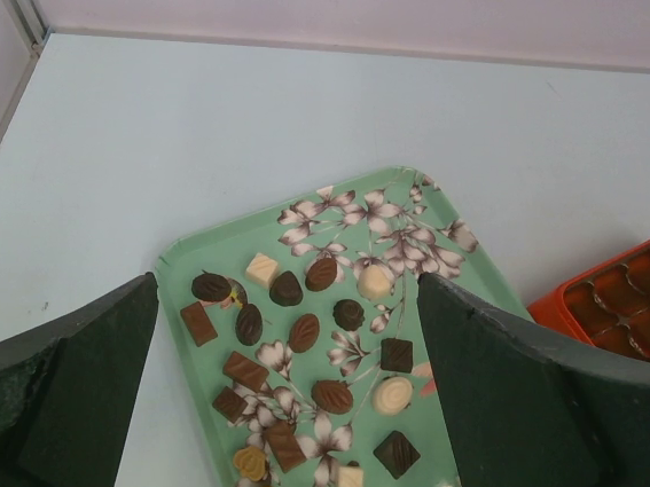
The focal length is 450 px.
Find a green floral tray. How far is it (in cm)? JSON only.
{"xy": [388, 218], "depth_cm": 47.0}
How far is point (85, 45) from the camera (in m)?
0.585
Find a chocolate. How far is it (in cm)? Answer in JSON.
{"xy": [396, 452], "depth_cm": 35.2}
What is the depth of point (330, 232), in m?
0.457
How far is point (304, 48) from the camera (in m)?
0.615
